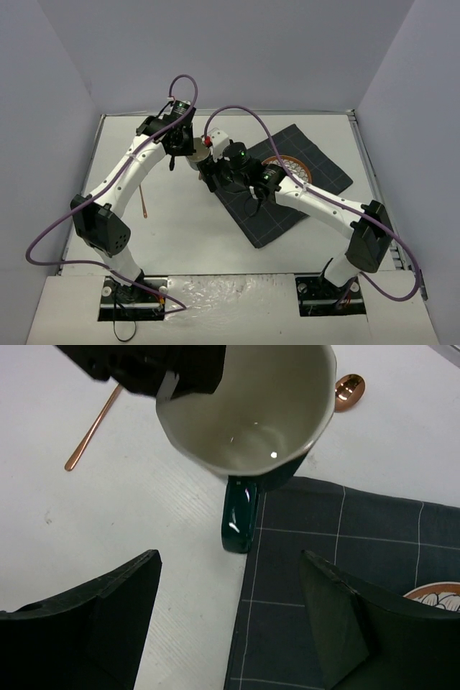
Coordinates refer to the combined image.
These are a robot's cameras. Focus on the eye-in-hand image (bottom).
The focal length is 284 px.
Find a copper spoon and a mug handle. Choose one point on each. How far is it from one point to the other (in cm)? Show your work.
Copper spoon: at (350, 389), depth ≈ 37.5 cm
Mug handle: at (238, 514), depth ≈ 13.0 cm
Offset across the image ≈ 23.2 cm
Depth offset = 37.5 - 13.0 = 24.5 cm
Straight-line distance = sqrt(offset across the image^2 + depth offset^2) = sqrt(23.2^2 + 24.5^2) = 33.7 cm
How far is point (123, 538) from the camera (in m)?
0.358
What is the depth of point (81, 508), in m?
0.366
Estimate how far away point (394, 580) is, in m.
0.337
